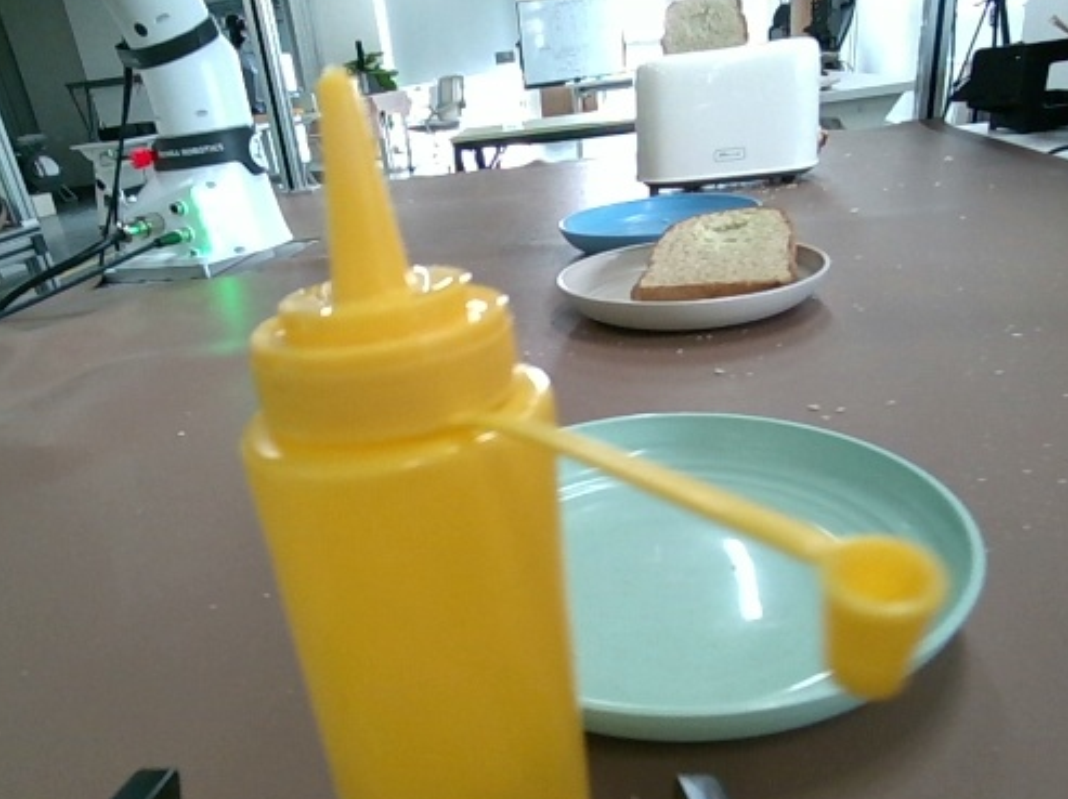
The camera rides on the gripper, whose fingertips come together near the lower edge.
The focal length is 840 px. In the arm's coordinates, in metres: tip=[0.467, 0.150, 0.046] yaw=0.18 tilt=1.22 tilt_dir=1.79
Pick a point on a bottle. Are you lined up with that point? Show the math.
Bottle: at (410, 518)
Spot straight below the gripper: (435, 793)
Error right in the image ≈ 0.011 m, after correcting for the viewing angle (in raw pixels, the point is left of the landing spot)
Error up in the image ≈ -0.024 m, after correcting for the viewing angle (in raw pixels, the point is above the landing spot)
Image right, in the arm's axes = (cos(yaw), sin(yaw)) = (cos(0.18), sin(0.18)) = (0.984, 0.179)
Image up, in the arm's axes = (-sin(yaw), cos(yaw)) = (-0.179, 0.984)
Move = error right × image right + error up × image up = 0.011 × (0.984, 0.179) + (-0.024) × (-0.179, 0.984) = (0.015, -0.022) m
Goal = tip + move = (0.467, 0.150) + (0.015, -0.022) = (0.482, 0.128) m
Distance to move = √(0.015² + (-0.022)²) = 0.027 m
Lined up (within 0.02 m)? 0.027 ≥ 0.02, so no
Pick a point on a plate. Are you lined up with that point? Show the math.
Plate: at (694, 620)
Spot straight below the gripper: (435, 793)
Error right in the image ≈ 0.075 m
Error up in the image ≈ 0.110 m
Image right, in the arm's axes = (cos(yaw), sin(yaw)) = (cos(0.18), sin(0.18)) = (0.984, 0.179)
Image up, in the arm's axes = (-sin(yaw), cos(yaw)) = (-0.179, 0.984)
Move = error right × image right + error up × image up = 0.075 × (0.984, 0.179) + 0.110 × (-0.179, 0.984) = (0.054, 0.122) m
Goal = tip + move = (0.467, 0.150) + (0.054, 0.122) = (0.521, 0.272) m
Distance to move = √(0.054² + 0.122²) = 0.133 m
Lined up (within 0.02 m)? 0.133 ≥ 0.02, so no
